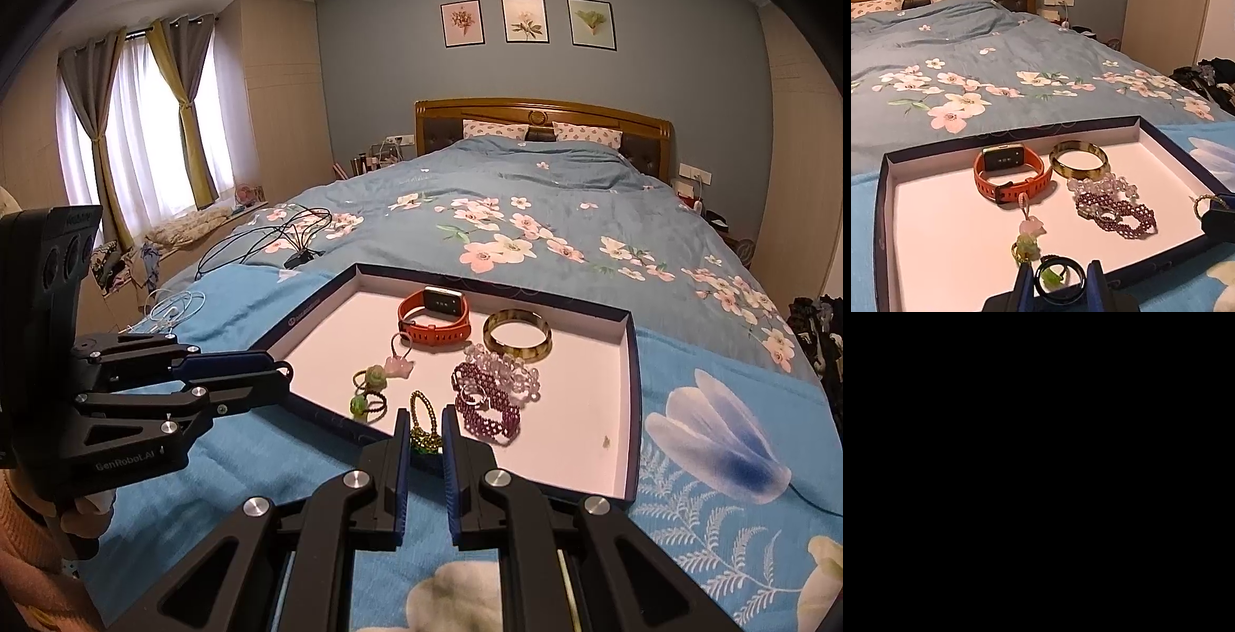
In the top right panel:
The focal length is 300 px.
1. Please report the distance between the lens and the spot at (868,178). I need it in centimetres.
27.9 cm
2. is the dark blue tray at (881,250) behind the pink flower charm at (1030,226) depth-wise
no
3. From the camera, how far is the spot at (1213,72) (centimetres)?
145.5 cm
4. From where the camera sits, does the spot at (1014,263) lie nearer than the spot at (890,185)?
yes
